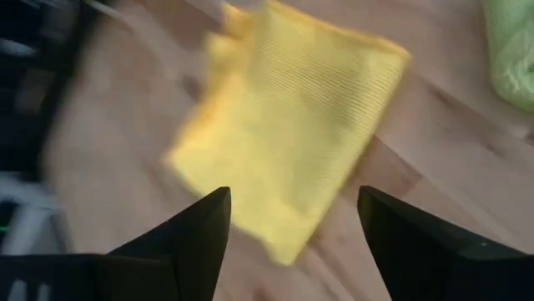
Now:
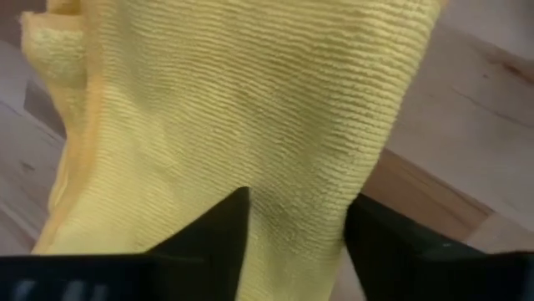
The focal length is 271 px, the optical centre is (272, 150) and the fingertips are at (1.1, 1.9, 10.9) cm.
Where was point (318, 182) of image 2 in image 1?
[334, 141]
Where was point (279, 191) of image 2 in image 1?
[313, 145]
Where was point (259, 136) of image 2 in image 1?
[308, 114]
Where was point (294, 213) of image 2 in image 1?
[318, 158]
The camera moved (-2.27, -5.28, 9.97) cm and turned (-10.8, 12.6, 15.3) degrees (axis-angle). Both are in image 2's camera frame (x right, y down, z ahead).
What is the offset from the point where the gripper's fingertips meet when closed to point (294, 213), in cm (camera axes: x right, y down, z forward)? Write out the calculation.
In image 1: (318, 158)
Lens distortion: small
Corrected for the turn = (318, 158) rotated by (10.8, -12.6, -15.3) degrees = (252, 103)
Disparity in y = 103 − 213 = -110 px
Pixels from centre = 103 − 150 = -47 px
Depth = (focal length × move down − pixels from centre × move ahead) / disparity = (271 × (-5.28) − (-47) × 9.97) / (-110) = (-1430.88 − (-468.59)) / (-110) = -962.29 / (-110) = 8.7 cm
Right of the camera = (x − centre x) × depth / focal length = (294 − 272) × 8.7 / 271 = 0.7 cm
Down from the camera = (y − centre y) × depth / focal length = (213 − 150) × 8.7 / 271 = 2.0 cm
Offset = (right, down, depth) − fingertips = (0.7, 2.0, 8.7) − (1.1, 1.9, 10.9) = (-0.4, 0.1, -2.2) cm
Would the fingertips close on that exact spot? yes
